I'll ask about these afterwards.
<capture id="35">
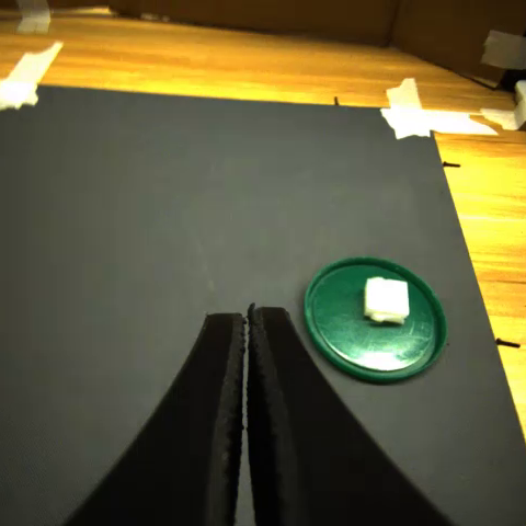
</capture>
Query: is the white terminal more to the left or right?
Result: right
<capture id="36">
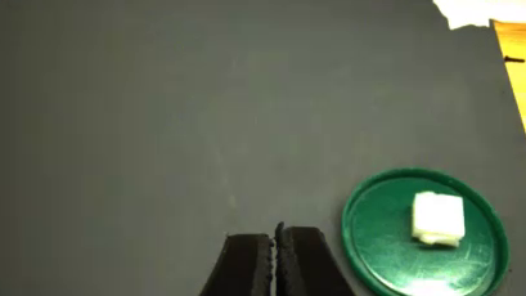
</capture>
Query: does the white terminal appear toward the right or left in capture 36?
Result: right
